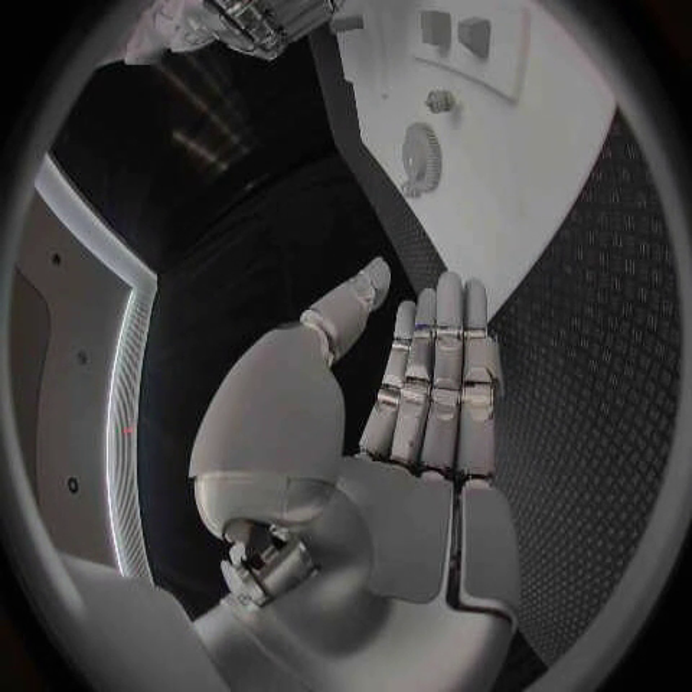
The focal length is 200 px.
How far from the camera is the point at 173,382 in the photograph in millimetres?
1052

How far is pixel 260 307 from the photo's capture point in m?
1.06

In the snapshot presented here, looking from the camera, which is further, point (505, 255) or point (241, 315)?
point (241, 315)

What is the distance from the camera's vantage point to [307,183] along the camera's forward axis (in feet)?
4.17

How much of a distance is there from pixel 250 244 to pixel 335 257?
0.66m

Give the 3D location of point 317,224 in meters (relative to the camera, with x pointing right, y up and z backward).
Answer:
(-0.195, 0.629, -1.148)

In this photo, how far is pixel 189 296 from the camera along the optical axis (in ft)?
3.99

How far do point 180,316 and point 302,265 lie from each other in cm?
105.7

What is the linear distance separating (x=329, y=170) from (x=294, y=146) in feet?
1.01

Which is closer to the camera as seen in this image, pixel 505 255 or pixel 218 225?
pixel 505 255

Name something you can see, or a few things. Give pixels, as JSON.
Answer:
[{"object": "small peg", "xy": [438, 101]}]

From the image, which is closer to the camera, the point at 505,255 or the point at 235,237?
the point at 505,255

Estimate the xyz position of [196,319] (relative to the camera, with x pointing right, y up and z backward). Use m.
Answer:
(-1.079, 0.158, -1.142)

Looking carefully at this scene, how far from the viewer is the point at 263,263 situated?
3.742ft

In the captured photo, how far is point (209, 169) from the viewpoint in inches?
38.28

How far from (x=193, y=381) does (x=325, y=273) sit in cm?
100.3

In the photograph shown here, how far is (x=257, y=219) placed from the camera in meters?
1.26

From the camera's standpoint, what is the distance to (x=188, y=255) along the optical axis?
135.5 centimetres
